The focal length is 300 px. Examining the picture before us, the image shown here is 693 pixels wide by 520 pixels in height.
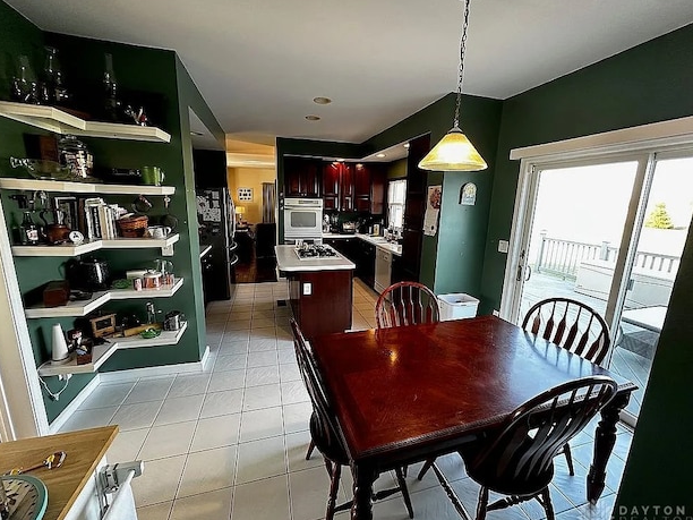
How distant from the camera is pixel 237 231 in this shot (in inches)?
286

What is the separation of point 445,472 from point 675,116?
2.55m

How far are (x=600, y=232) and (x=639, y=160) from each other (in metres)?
0.60

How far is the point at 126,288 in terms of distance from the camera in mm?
2274

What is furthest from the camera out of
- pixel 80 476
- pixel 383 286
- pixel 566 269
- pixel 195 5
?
pixel 383 286

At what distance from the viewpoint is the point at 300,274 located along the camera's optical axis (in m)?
3.11

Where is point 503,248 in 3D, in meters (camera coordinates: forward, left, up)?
(3.11, -1.63, 0.12)

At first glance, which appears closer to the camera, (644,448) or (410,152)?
(644,448)

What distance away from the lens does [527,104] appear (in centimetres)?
279

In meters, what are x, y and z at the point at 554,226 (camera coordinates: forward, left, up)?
(2.83, -1.96, 0.32)

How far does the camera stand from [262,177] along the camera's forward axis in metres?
9.55

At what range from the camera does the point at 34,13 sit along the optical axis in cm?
179

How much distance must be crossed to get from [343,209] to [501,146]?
332 centimetres

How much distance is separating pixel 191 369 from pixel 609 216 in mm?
3705

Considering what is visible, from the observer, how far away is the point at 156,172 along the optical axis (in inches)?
86.3

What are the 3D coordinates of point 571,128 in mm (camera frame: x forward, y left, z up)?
(2419, -1821, 1064)

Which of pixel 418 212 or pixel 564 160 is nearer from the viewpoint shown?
pixel 564 160

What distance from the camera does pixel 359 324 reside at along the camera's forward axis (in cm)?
381

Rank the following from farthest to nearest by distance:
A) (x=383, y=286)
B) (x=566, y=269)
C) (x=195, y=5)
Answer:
(x=383, y=286) > (x=566, y=269) > (x=195, y=5)

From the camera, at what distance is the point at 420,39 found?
77.4 inches

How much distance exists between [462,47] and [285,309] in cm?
360

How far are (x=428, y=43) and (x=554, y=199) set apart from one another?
1810mm
